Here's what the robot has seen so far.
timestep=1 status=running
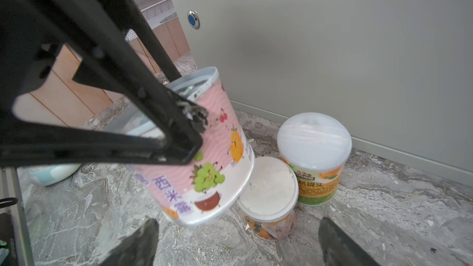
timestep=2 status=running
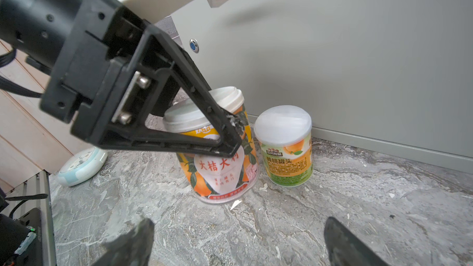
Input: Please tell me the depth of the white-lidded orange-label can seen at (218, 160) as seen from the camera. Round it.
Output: 5 inches.
